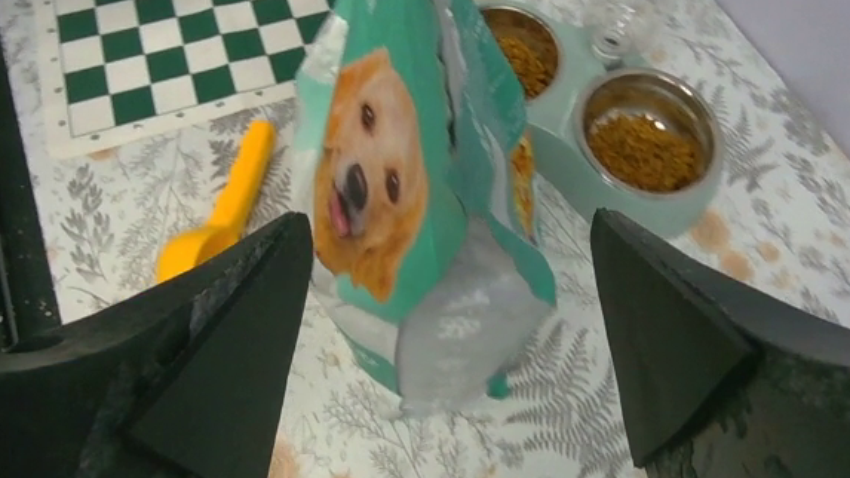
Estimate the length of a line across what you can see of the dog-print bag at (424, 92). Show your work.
True span ~ 12.9 cm
Edge pixels: (298, 114), (514, 77)
Span in pixels = sqrt((514 - 298)**2 + (114 - 77)**2) = 219 px
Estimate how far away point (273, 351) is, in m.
0.119
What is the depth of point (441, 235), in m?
0.230
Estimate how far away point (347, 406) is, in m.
0.483
